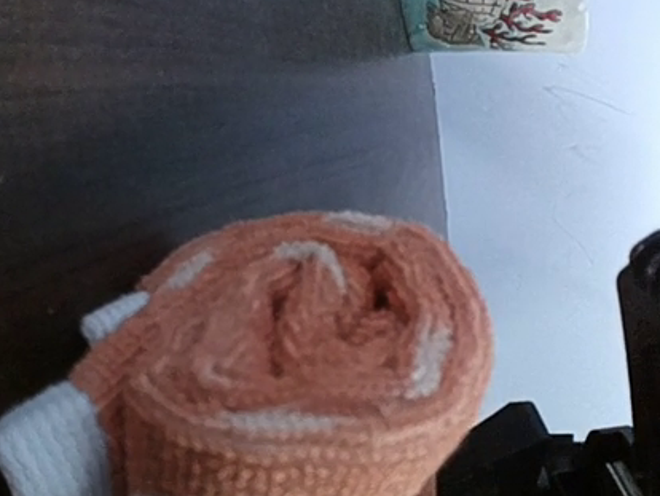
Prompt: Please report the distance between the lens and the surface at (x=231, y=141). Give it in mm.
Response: 124

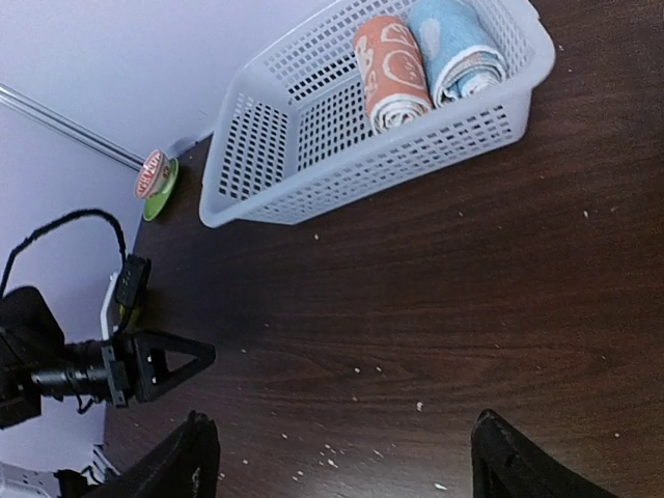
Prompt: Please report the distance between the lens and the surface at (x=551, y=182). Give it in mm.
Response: 246

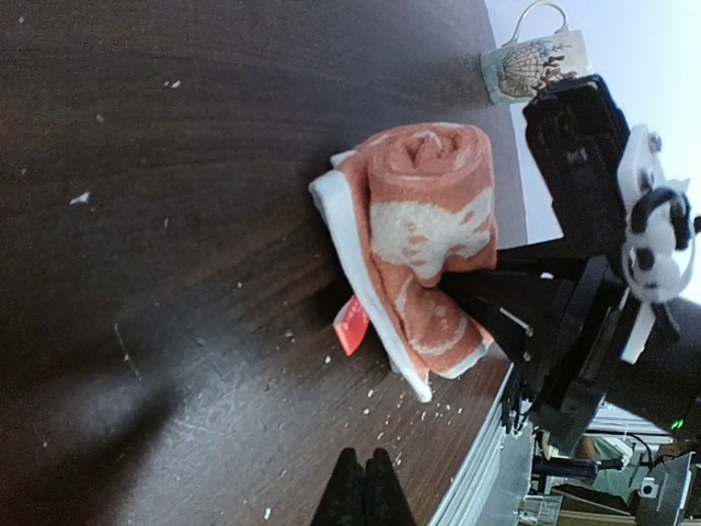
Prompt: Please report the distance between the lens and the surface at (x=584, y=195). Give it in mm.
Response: 90

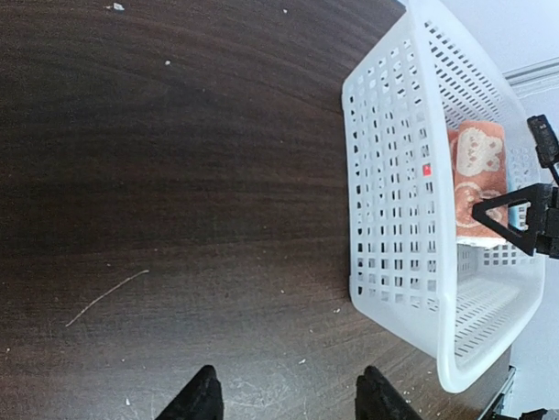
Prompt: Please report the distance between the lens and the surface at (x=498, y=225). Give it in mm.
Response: 251

